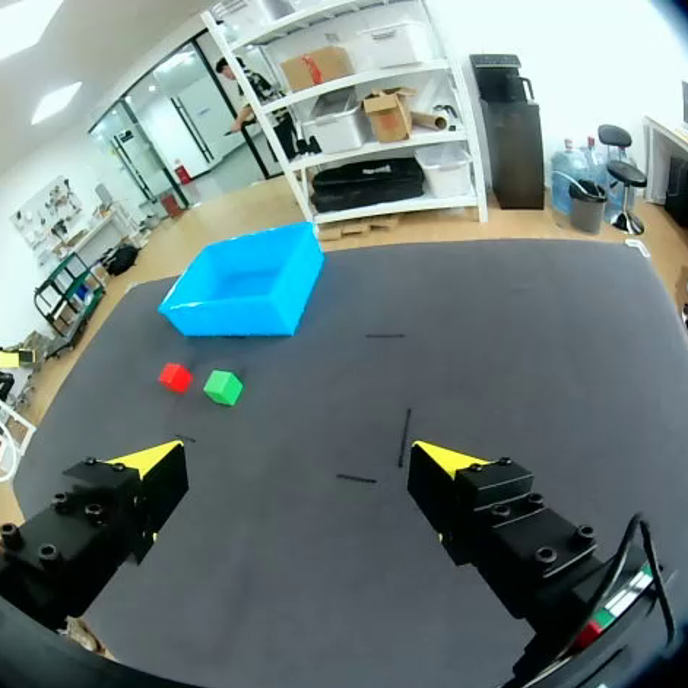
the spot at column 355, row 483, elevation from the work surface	0.0 cm
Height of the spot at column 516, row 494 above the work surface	17.8 cm
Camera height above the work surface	26.7 cm
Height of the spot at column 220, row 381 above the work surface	2.7 cm
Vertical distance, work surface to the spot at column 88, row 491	22.3 cm
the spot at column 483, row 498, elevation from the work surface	18.3 cm
